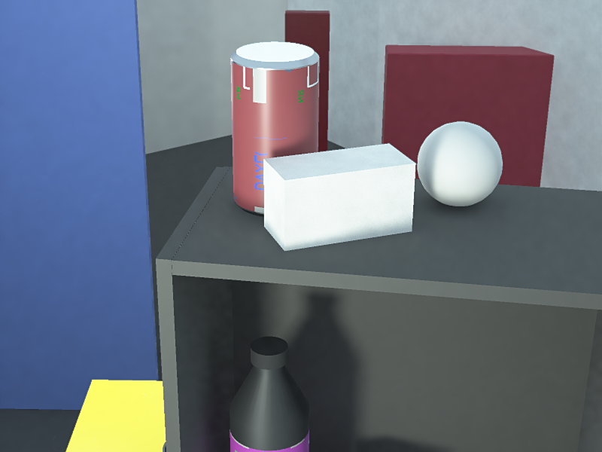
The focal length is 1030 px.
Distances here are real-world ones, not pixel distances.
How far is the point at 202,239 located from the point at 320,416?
0.29 meters

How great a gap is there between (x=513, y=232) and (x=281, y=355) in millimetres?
205

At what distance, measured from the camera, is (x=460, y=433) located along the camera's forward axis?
3.143ft

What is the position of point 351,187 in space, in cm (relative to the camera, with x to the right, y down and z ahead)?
(3.6, -2.8, 73.7)

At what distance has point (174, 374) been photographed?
761mm

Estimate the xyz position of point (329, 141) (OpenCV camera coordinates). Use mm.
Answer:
(149, -435, 5304)

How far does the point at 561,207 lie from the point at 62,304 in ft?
7.59

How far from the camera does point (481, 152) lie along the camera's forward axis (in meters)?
0.78

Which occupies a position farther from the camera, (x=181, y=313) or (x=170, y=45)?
(x=170, y=45)

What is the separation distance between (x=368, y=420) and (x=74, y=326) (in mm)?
2126

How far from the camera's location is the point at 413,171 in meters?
0.75

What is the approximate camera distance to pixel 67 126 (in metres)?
2.72

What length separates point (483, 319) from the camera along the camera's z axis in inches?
35.69

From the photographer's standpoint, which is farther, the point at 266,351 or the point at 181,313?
the point at 266,351

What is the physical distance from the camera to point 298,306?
0.93 meters

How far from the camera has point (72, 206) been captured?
281.4cm

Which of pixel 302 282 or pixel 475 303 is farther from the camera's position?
pixel 475 303
